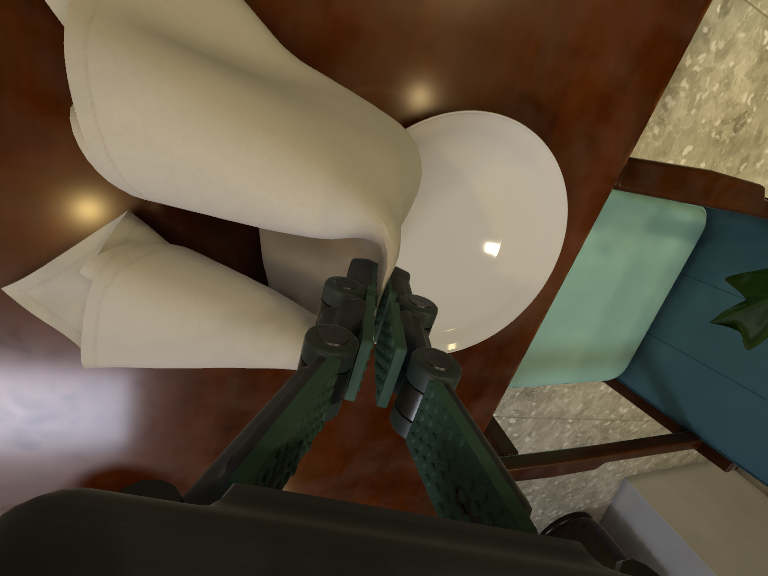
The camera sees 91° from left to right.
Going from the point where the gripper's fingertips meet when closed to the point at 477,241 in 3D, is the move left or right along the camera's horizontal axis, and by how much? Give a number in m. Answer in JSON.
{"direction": "right", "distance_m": 0.082}

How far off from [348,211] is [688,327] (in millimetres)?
969

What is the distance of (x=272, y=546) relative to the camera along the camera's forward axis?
3.9 centimetres

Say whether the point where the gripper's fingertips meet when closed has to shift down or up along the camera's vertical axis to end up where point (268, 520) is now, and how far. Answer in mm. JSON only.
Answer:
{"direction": "down", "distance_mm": 20}

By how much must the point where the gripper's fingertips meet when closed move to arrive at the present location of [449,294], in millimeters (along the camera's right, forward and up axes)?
(61, 159, 0)

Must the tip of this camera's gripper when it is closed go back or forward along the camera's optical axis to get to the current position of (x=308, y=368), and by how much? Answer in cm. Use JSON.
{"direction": "back", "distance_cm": 7.5}

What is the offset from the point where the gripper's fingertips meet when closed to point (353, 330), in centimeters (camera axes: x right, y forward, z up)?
(-0.6, -4.7, -0.8)

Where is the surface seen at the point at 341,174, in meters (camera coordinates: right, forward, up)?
(-0.016, 0.143, 0.043)

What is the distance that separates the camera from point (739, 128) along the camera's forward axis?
1297 millimetres

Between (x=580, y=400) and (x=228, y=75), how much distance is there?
1.991 metres

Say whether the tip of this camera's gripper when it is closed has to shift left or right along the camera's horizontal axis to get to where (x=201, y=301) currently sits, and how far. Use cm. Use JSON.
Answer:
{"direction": "left", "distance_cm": 8.4}

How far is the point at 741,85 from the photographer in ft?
4.002

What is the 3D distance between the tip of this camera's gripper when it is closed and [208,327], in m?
0.081

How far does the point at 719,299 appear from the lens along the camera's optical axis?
77.4 centimetres

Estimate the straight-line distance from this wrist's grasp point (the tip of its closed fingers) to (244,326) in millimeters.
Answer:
62

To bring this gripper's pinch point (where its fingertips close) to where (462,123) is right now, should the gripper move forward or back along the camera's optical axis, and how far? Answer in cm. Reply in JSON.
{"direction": "forward", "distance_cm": 8.3}

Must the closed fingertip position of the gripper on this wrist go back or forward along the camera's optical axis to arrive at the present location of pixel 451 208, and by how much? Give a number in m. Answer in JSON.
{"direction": "forward", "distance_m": 0.122}

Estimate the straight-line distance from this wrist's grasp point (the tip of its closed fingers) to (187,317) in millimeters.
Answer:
92

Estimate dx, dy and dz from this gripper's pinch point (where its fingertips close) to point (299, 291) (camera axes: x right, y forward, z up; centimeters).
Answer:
(-5.3, 8.5, 0.4)

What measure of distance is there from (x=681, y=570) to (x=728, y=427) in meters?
1.871
